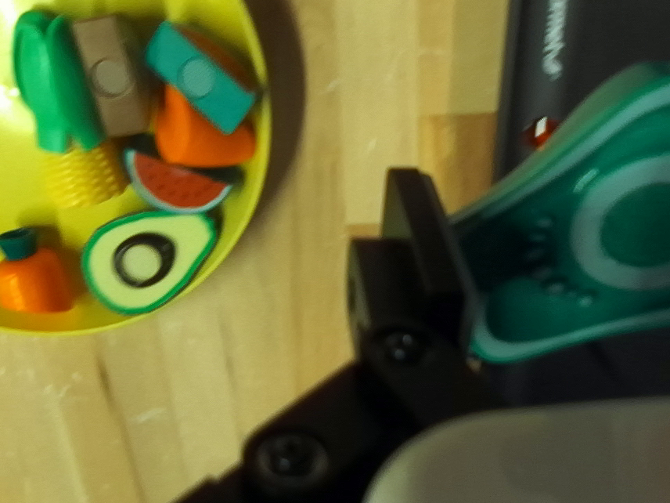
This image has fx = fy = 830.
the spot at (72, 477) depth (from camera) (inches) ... 20.4
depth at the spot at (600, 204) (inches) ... 5.6
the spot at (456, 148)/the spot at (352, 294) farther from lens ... spot at (456, 148)
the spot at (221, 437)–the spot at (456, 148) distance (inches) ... 8.9
